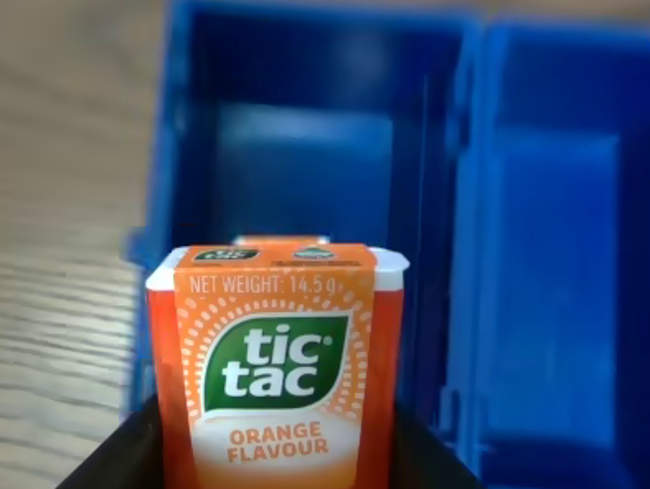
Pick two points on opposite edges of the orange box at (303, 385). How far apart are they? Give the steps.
Physical span ≈ 3.3 cm
Edges: (157, 385), (393, 385)
Span in the image = 393 - 157 = 236 px
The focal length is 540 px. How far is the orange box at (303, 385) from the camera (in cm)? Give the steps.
Depth = focal length × physical span / span in the image = 540 × 3.3 / 236 = 7.6 cm
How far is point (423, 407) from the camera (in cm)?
16.9
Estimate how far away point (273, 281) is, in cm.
7.1
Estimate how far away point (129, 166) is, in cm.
24.5
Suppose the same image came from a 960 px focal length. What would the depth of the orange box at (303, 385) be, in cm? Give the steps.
Depth = focal length × physical span / span in the image = 960 × 3.3 / 236 = 13.4 cm
